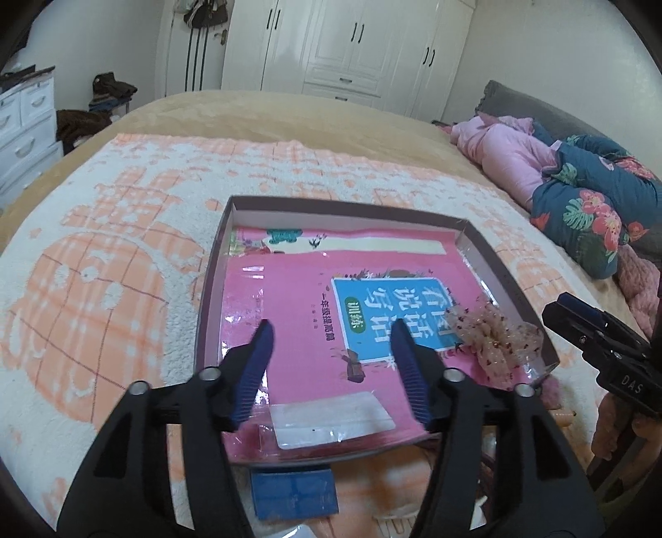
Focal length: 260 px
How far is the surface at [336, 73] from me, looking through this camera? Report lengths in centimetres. Its depth is about 196.7 cm.
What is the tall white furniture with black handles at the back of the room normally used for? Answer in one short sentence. It is normally used for storing clothes and other belongings.
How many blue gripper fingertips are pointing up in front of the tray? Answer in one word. Two
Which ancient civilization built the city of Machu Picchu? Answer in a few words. The Inca civilization.
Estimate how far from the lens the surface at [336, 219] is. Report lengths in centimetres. 27.6 cm or so.
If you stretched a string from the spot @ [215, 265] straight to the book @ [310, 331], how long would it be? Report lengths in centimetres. That's roughly 8.8 cm.
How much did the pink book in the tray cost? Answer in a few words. The photo can't tell.
